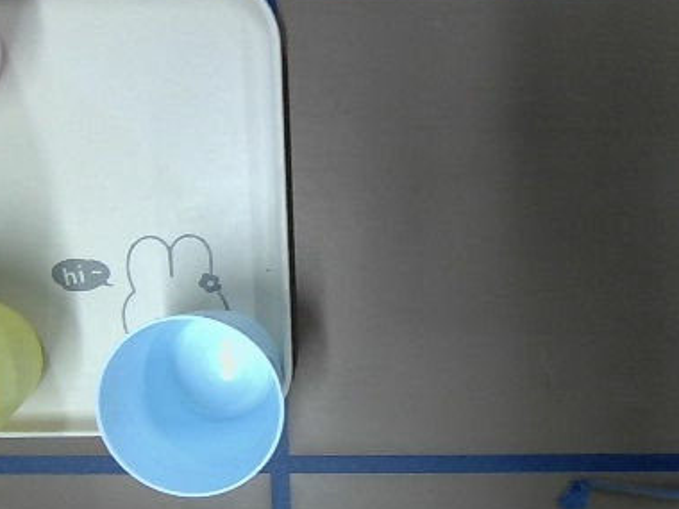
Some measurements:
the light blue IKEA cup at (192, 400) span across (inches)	3.1
